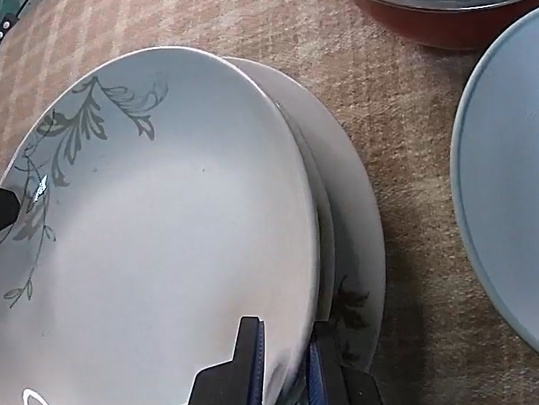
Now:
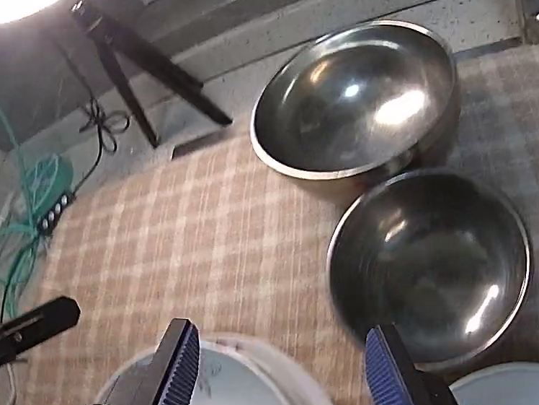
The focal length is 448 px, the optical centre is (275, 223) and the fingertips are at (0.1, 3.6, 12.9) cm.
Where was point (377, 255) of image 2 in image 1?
out of view
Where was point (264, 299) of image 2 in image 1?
[226, 30]
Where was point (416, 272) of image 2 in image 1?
out of view
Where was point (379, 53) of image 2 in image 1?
out of view
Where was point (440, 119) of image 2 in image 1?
out of view
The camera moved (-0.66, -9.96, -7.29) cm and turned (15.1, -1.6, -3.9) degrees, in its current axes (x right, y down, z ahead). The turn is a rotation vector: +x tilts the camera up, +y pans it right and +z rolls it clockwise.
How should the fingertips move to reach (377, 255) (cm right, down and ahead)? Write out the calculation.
Match in image 1: out of view, so can't triangulate
Estimated depth ≈ 25.6 cm
Right of the camera ≈ 6.0 cm
Down from the camera ≈ 1.9 cm
Offset = (right, down, depth) - fingertips = (6.0, 1.9, 25.6) - (0.1, 3.6, 12.9) = (5.9, -1.7, 12.7) cm
Is that point where the fingertips would close? no
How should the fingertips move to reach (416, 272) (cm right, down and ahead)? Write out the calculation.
Match in image 1: out of view, so can't triangulate
Estimated depth ≈ 25.2 cm
Right of the camera ≈ 8.3 cm
Down from the camera ≈ 2.9 cm
Offset = (right, down, depth) - fingertips = (8.3, 2.9, 25.2) - (0.1, 3.6, 12.9) = (8.2, -0.7, 12.3) cm
Is that point where the fingertips would close? no
